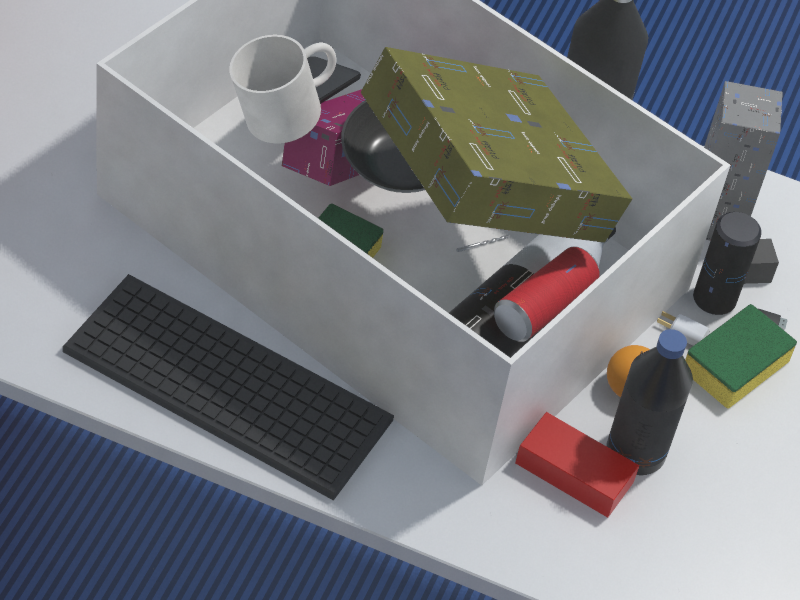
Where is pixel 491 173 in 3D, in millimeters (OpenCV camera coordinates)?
(96, -133, 2253)

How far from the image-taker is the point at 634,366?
7.582ft

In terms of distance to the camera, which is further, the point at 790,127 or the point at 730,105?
the point at 790,127

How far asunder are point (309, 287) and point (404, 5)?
44.3 cm

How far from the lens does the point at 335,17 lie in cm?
273.8

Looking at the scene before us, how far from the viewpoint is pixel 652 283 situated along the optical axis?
2443 mm

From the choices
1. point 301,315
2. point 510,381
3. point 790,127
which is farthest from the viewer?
point 790,127

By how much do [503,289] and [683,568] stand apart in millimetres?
372

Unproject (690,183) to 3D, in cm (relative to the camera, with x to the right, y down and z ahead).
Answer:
(33.4, -13.4, 246.8)

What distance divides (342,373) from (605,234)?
336 millimetres

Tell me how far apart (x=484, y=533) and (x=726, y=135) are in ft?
1.823

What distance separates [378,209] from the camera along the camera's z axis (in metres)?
2.608

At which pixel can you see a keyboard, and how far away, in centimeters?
(230, 386), 239.8 centimeters

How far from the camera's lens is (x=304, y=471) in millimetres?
2340

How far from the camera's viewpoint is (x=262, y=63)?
2.498 m

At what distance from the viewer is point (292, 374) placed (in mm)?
2421

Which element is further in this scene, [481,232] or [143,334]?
[481,232]

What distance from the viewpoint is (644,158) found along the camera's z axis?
2.497m
